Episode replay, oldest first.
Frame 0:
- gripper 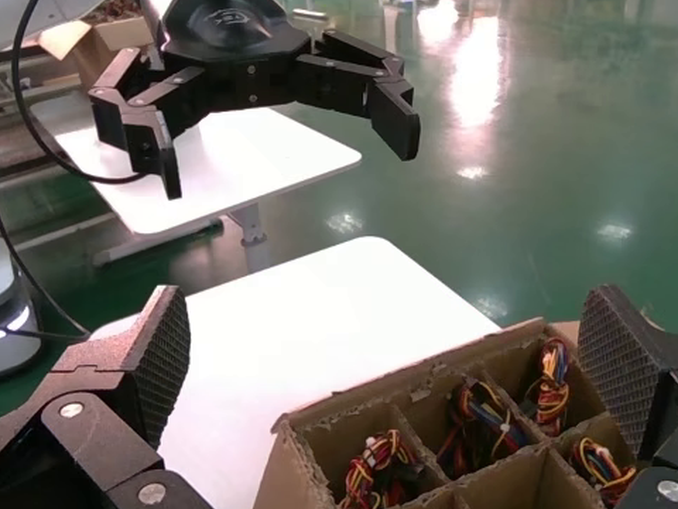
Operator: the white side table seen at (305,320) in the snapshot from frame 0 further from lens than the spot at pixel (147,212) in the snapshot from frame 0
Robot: No.
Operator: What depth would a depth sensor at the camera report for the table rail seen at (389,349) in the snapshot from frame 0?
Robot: 94.4 cm.
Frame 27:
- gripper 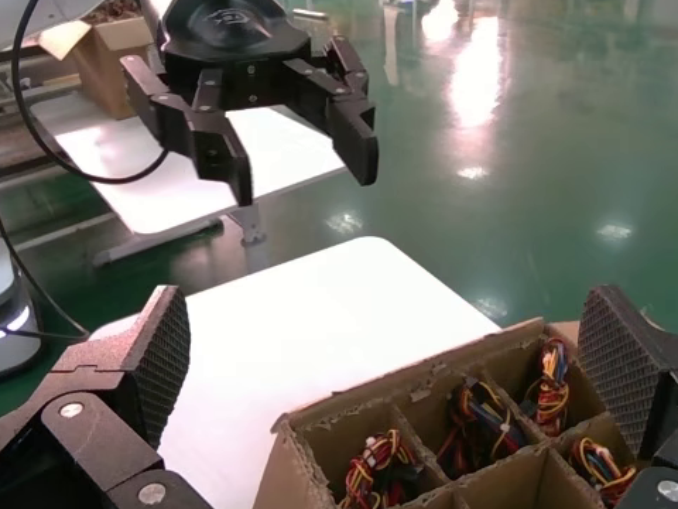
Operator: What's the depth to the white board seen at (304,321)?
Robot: 101.1 cm.
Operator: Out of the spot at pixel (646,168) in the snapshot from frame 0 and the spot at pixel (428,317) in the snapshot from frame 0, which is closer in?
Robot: The spot at pixel (428,317) in the snapshot from frame 0.
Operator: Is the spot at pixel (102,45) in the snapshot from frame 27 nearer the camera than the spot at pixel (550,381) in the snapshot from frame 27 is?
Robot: No.
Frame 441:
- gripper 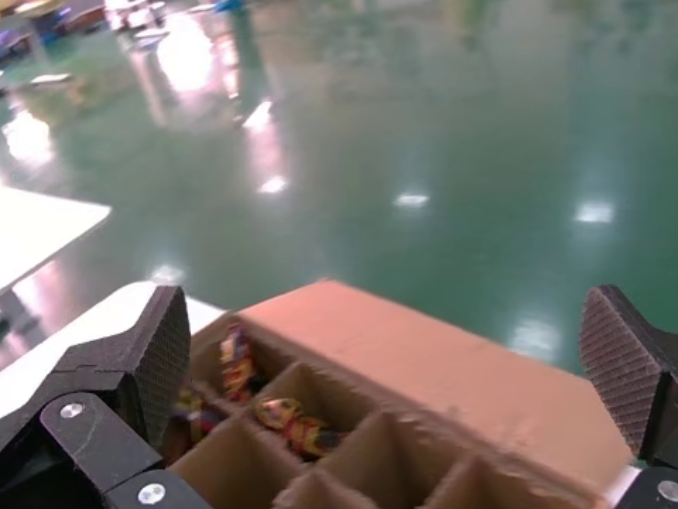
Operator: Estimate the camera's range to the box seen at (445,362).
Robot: 54.0 cm.
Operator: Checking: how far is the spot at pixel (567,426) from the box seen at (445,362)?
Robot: 12.4 cm.
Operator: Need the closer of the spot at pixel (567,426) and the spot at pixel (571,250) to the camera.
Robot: The spot at pixel (567,426).
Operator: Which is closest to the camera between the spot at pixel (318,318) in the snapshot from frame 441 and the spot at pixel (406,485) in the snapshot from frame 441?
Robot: The spot at pixel (406,485) in the snapshot from frame 441.
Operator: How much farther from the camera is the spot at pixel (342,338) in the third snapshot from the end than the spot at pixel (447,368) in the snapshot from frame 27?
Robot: 46.0 cm.
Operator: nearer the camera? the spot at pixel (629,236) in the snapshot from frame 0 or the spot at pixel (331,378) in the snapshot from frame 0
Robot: The spot at pixel (331,378) in the snapshot from frame 0.
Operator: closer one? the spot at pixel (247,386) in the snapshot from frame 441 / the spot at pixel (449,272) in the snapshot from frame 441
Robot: The spot at pixel (247,386) in the snapshot from frame 441.
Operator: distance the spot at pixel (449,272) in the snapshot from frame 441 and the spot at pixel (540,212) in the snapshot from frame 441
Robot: 48.7 cm.
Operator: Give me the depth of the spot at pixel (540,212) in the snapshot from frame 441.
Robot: 239.0 cm.
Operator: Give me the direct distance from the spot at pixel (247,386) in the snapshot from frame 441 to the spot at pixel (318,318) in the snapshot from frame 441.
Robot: 10.9 cm.
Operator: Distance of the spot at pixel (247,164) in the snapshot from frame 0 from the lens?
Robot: 153.2 cm.
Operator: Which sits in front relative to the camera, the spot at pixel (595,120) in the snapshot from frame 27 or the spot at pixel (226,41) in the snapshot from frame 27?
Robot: The spot at pixel (226,41) in the snapshot from frame 27.
